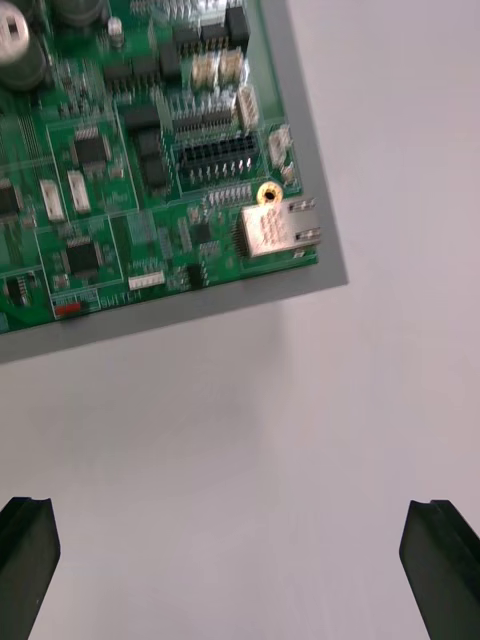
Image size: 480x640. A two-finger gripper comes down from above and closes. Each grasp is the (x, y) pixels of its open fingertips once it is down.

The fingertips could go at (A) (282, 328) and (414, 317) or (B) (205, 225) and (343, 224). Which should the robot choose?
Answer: B

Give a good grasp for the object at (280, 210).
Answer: [[264, 177], [287, 284]]

